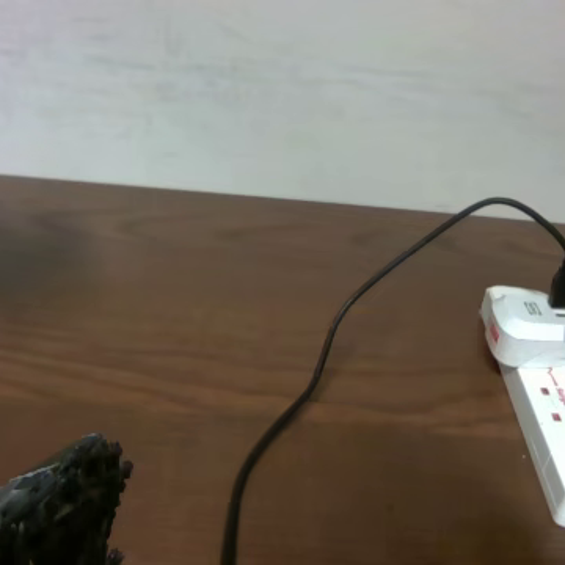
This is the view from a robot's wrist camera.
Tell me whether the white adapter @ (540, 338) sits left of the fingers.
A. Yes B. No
B
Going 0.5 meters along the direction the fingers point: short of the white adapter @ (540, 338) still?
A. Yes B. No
B
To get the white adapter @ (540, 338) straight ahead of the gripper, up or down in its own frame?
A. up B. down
B
